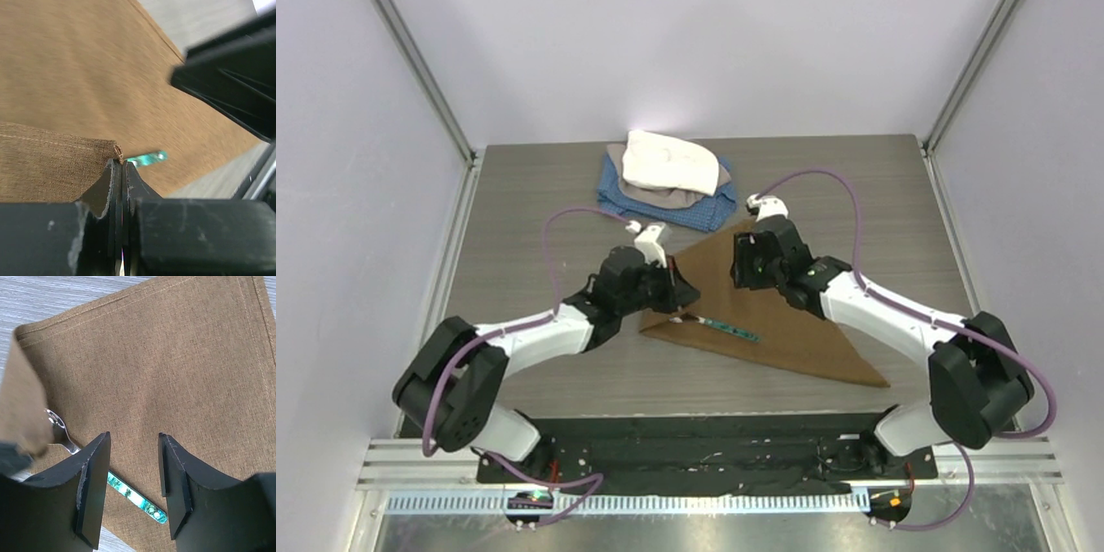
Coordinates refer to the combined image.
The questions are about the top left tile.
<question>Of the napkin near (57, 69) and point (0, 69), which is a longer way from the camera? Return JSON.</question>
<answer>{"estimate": "napkin near (57, 69)"}</answer>
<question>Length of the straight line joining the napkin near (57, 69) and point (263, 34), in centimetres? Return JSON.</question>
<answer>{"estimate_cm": 18.0}</answer>
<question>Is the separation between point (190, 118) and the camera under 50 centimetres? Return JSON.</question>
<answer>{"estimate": true}</answer>
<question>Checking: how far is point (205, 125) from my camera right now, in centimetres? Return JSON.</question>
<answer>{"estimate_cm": 36.5}</answer>
